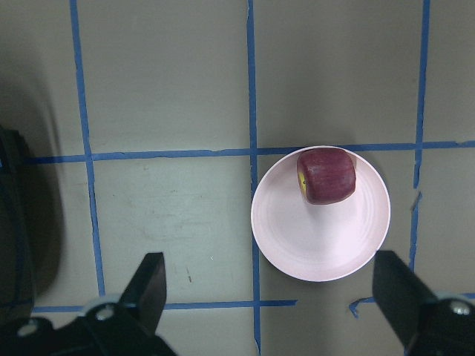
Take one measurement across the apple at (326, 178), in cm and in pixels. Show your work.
Actual size ≈ 7.3 cm
Opposite edges: (326, 147), (326, 204)
Size in the image = 204 - 147 = 57 px
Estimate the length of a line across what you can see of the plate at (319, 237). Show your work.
Actual size ≈ 19.9 cm
Opposite edges: (251, 213), (390, 213)
Size in the image = 390 - 251 = 139 px
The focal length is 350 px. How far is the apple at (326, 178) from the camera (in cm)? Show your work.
Depth = focal length * actual size / size in the image = 350 * 7.3 / 57 = 44.8 cm
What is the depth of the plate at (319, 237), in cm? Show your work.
Depth = focal length * actual size / size in the image = 350 * 19.9 / 139 = 50.1 cm
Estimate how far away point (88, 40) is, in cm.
47.9
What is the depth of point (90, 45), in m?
0.480
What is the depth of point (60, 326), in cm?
55.0
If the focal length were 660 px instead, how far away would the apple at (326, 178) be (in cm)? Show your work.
Depth = focal length * actual size / size in the image = 660 * 7.3 / 57 = 84.5 cm
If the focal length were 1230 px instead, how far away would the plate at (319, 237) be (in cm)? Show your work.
Depth = focal length * actual size / size in the image = 1230 * 19.9 / 139 = 176.1 cm
